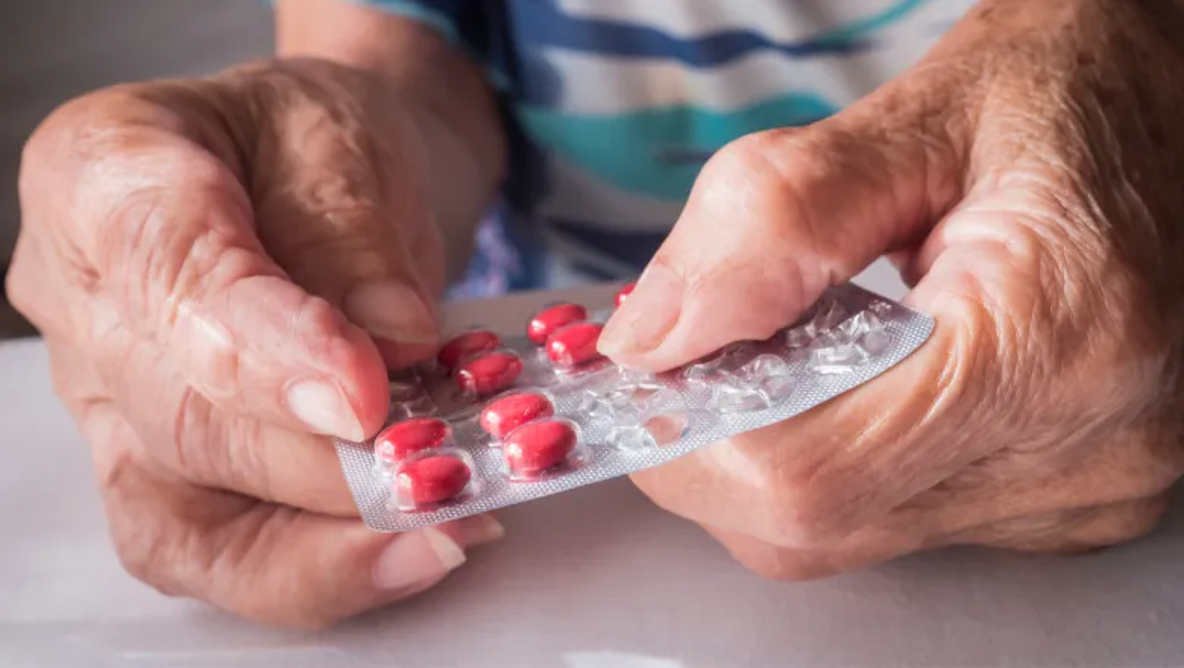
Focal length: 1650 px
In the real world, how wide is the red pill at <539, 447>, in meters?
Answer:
Best guess: 0.008 meters.
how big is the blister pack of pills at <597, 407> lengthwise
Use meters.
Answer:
That's around 0.098 meters.
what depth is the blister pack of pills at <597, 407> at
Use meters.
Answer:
Depth: 0.274 meters.
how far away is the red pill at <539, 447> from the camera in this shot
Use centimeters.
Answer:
The depth is 26.1 centimeters.
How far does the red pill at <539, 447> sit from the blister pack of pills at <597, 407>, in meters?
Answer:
About 0.018 meters, straight-line.
